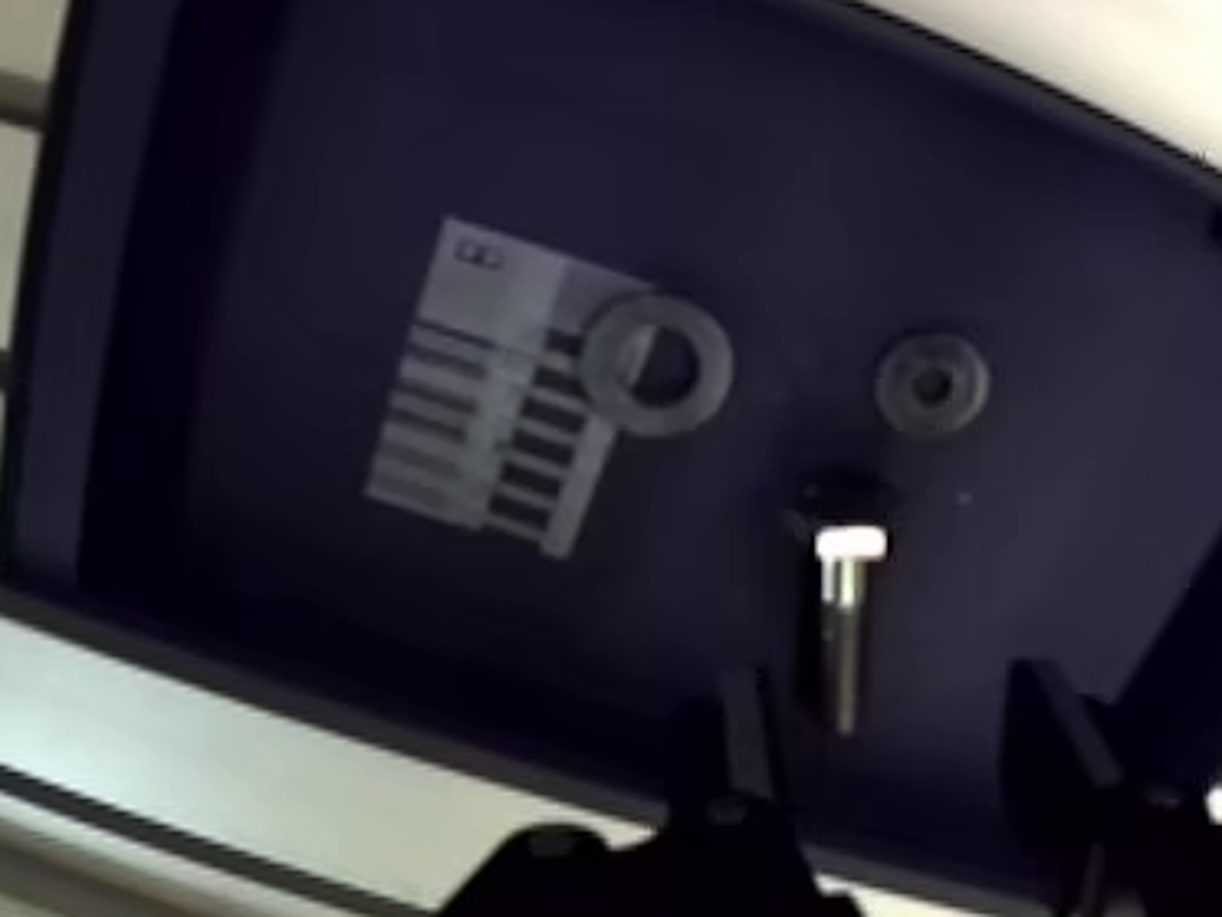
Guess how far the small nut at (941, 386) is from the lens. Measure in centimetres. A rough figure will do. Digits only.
19
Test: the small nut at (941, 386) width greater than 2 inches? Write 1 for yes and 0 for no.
0
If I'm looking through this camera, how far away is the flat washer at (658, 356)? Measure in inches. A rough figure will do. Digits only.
8
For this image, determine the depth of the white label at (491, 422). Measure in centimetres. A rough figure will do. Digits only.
20
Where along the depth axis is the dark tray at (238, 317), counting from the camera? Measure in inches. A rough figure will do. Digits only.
7
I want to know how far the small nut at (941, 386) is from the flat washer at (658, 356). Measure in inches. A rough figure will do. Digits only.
2
